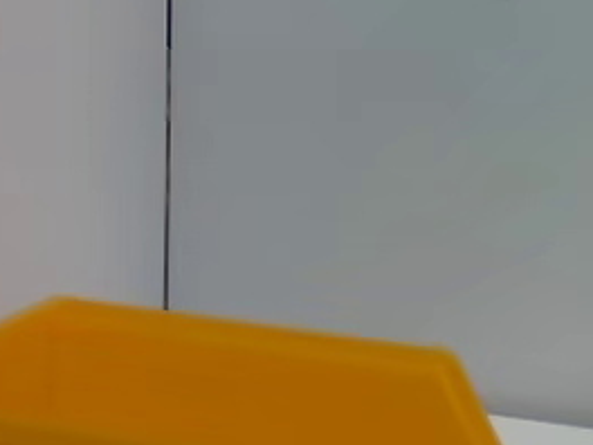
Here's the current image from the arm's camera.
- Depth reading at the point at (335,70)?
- About 82.7cm
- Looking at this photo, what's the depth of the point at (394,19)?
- About 81.1cm
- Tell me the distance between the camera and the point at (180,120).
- About 86.0cm
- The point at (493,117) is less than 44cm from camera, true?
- No
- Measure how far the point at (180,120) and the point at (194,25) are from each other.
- About 6.0cm
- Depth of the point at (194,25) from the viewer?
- About 84.5cm
